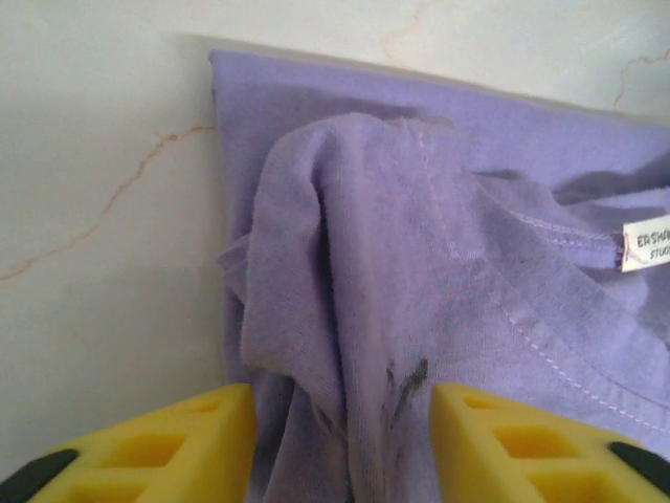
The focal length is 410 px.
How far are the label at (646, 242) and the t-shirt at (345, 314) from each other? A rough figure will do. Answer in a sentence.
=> They're about 140 mm apart.
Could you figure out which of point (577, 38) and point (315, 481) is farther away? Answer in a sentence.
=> Point (577, 38) is the more distant one.
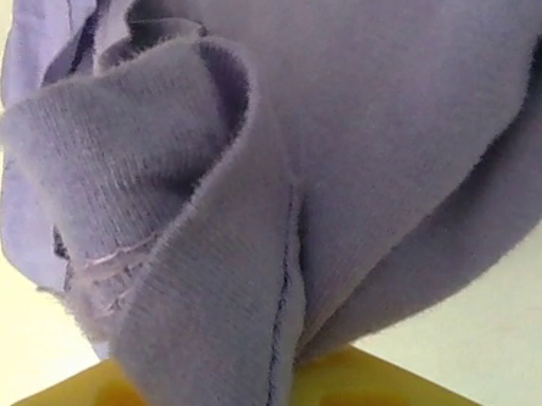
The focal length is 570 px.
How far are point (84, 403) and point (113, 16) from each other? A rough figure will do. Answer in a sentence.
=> They're about 177 mm apart.
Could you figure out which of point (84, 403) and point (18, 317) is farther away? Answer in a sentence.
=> Point (18, 317) is the more distant one.
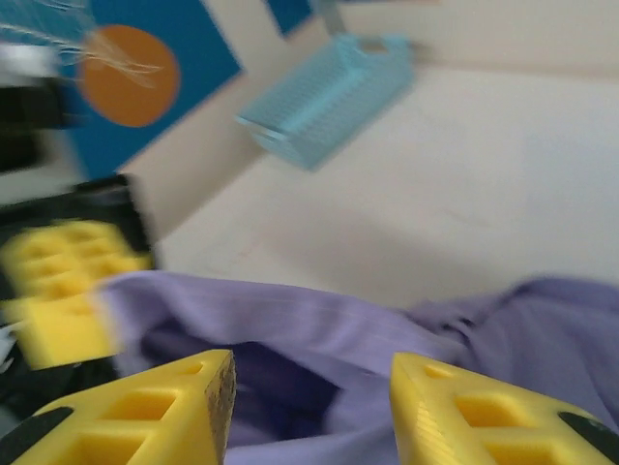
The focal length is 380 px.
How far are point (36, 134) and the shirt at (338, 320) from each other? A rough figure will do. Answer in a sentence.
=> They're about 156 mm apart.
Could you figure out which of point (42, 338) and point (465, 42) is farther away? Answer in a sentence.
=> Point (465, 42) is the more distant one.
